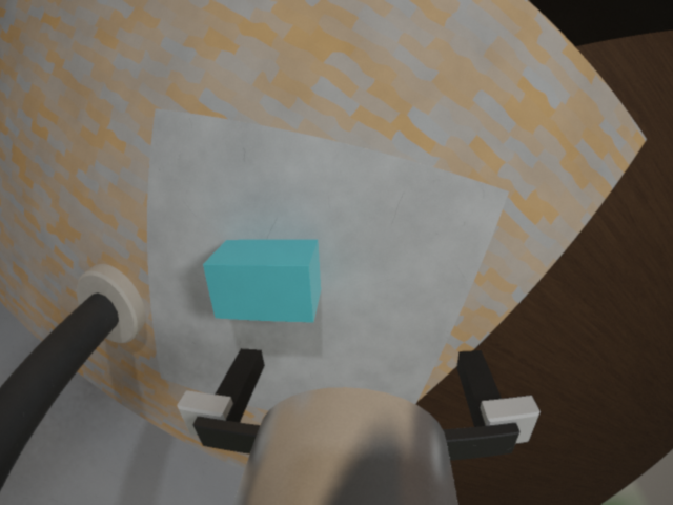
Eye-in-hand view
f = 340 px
> Let me know the depth of point (319, 330).
31.4 centimeters.
> In this picture, how far from the camera is the block at (265, 280)?
23.9 centimeters.
> Of point (577, 422) and point (444, 256), which lies nearer to the camera?
Point (444, 256).
> Need depth of point (643, 36) from the camera.
77.8 centimeters.
> Which is farther out, point (21, 358) or point (605, 327)?
Point (605, 327).
